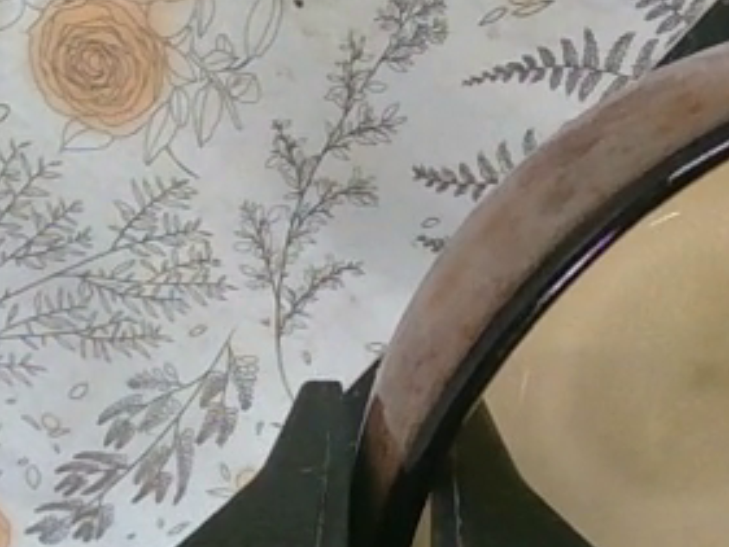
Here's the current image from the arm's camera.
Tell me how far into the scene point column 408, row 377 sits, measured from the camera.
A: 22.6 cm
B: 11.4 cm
B: 11.4 cm
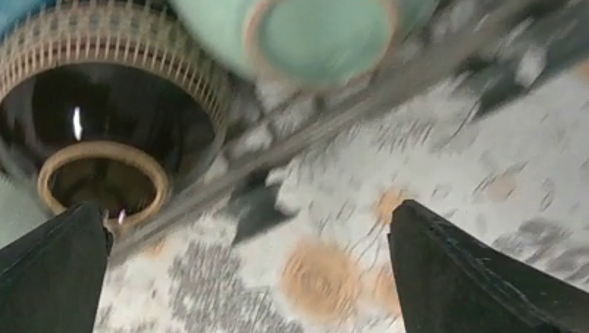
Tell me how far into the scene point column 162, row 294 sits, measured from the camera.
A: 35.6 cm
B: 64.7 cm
A: 35.6 cm
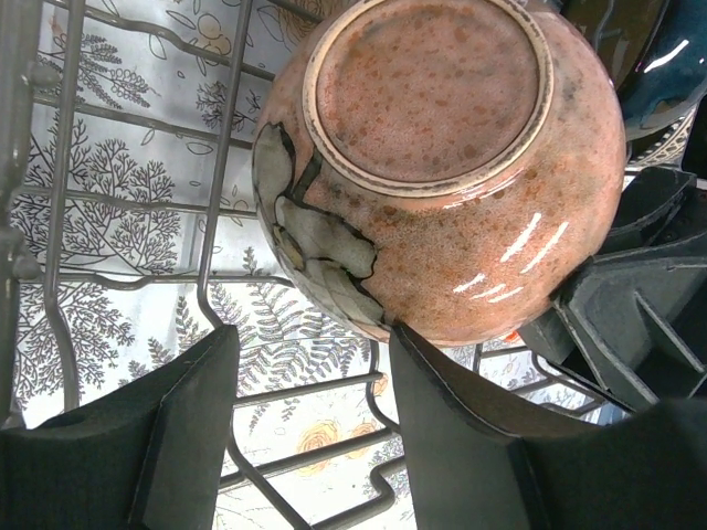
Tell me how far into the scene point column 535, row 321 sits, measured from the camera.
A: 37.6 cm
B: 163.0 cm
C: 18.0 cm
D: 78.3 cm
C: 18.0 cm
